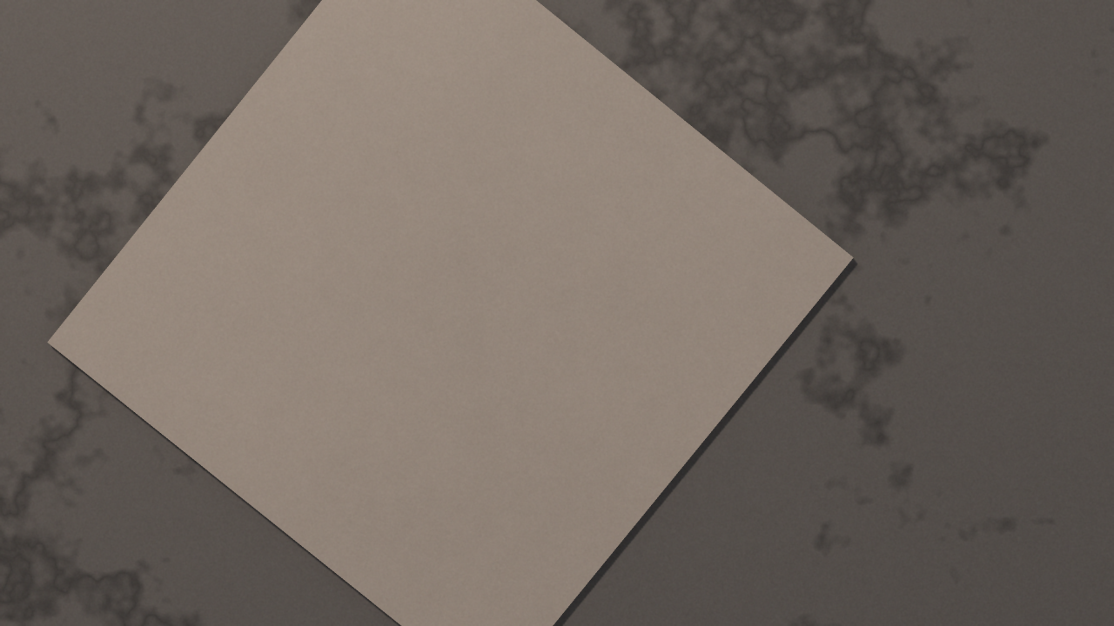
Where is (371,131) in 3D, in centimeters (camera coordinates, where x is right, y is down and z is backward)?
(-3.5, -3.4, -68.6)

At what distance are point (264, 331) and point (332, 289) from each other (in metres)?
0.01

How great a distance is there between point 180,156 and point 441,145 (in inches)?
1.97

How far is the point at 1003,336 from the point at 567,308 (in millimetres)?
83

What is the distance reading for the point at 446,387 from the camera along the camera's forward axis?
690 millimetres

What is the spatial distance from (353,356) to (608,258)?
52 millimetres

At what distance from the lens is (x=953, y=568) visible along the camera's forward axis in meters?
0.70

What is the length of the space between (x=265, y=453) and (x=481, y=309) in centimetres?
5.0

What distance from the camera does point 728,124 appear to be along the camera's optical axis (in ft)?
2.26

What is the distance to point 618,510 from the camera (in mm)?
691

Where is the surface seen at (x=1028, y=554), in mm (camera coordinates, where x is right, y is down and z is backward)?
(90, 46, -695)

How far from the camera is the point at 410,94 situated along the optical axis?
68.6cm

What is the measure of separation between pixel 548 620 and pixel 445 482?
0.03 m

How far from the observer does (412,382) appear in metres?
0.69

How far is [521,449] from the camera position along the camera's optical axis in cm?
69.1

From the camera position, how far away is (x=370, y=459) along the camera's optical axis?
69.1cm

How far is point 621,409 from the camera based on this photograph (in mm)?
690

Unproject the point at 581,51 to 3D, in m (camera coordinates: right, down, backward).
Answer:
(0.005, -0.049, -0.685)
